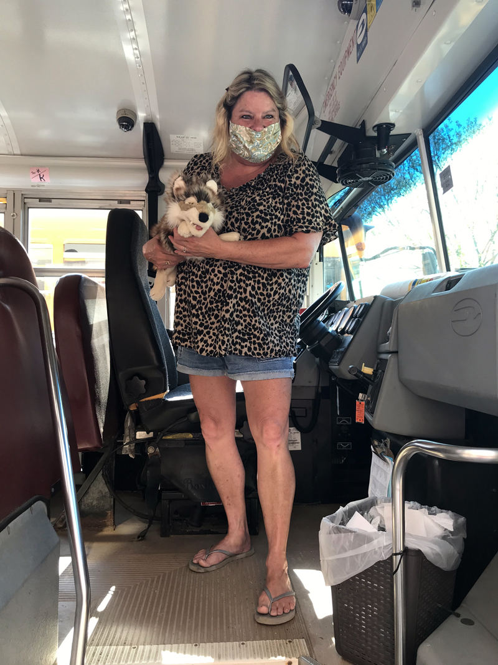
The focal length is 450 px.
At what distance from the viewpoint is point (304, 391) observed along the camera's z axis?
6.92 ft

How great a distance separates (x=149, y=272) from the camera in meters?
2.02

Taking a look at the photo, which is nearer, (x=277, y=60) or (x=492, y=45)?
(x=492, y=45)

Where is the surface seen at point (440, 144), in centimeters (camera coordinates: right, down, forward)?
(85, -83, 199)

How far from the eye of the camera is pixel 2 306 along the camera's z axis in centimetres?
109

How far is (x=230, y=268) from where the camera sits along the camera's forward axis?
1.46m

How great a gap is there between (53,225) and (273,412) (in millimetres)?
2980

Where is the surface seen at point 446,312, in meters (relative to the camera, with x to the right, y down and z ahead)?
(0.45, -0.05, 1.02)

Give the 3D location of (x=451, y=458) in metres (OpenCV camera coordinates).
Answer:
(0.38, 0.24, 0.85)

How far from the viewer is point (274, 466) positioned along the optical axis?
1400 mm

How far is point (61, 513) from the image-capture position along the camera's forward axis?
204 cm

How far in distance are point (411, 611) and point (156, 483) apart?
1110mm

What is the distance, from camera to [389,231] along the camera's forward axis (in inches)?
104

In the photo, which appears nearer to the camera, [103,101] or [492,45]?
[492,45]

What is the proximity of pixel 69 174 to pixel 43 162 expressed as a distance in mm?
197

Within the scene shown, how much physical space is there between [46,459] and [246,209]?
942 millimetres

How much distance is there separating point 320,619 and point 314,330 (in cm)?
106

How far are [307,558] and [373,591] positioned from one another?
24.4 inches

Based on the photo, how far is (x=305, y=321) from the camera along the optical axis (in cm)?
198

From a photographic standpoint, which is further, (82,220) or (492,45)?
(82,220)

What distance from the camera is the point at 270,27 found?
2.46 metres

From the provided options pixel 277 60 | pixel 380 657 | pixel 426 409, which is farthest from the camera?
pixel 277 60

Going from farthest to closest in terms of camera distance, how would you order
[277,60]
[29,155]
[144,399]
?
[29,155]
[277,60]
[144,399]
